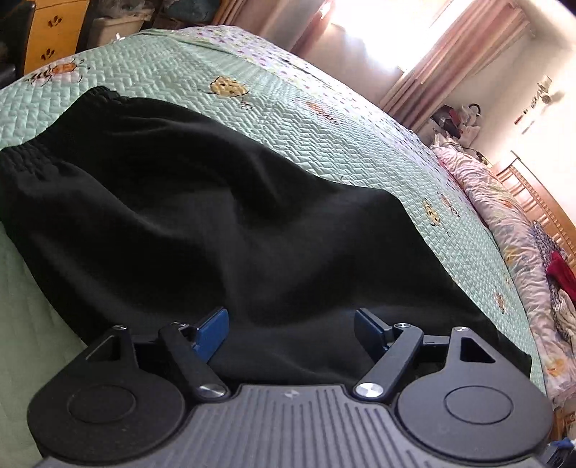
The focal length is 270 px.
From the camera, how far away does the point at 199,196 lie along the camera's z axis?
19.8 centimetres

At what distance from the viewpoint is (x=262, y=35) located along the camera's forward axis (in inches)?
63.91

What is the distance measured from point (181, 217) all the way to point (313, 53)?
239.9cm

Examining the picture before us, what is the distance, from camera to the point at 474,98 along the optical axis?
1.996 meters

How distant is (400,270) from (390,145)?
751 millimetres

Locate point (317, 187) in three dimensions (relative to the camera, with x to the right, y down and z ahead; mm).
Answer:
(31, -70, 302)

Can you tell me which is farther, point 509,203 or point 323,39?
point 323,39

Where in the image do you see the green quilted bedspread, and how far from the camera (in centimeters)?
[324, 122], 62.2 centimeters

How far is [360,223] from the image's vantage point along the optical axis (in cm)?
30.3

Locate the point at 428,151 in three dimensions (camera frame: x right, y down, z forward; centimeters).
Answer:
(91.6, -65.4, 154.4)

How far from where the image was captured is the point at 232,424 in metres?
0.050

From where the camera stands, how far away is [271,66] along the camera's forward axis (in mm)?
822

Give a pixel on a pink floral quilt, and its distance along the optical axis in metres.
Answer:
(504, 215), 1.078 metres

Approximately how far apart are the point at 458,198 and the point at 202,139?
131.4 cm

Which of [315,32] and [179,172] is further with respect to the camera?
[315,32]

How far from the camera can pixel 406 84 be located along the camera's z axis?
2.023m

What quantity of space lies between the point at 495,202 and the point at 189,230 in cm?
156.8

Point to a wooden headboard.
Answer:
[540, 201]

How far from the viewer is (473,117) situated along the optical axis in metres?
2.030

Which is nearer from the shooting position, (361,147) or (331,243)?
(331,243)

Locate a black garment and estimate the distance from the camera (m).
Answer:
(202,215), 0.189 m

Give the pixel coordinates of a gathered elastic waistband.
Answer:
(32, 158)
